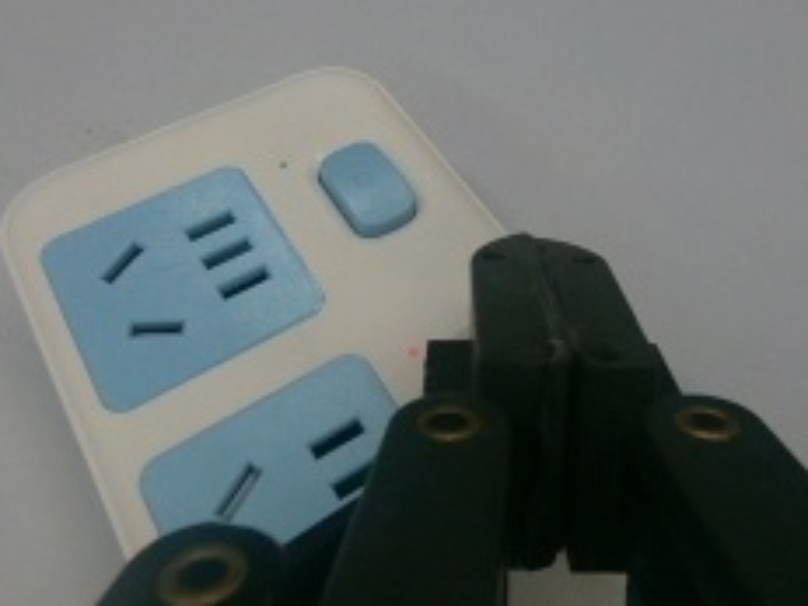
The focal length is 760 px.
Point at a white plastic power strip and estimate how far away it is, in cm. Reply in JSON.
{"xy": [159, 352], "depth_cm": 11.0}
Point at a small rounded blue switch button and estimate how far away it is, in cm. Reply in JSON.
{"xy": [369, 187], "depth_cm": 12.7}
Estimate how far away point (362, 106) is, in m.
0.141
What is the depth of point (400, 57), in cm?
19.1
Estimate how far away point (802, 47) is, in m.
0.201
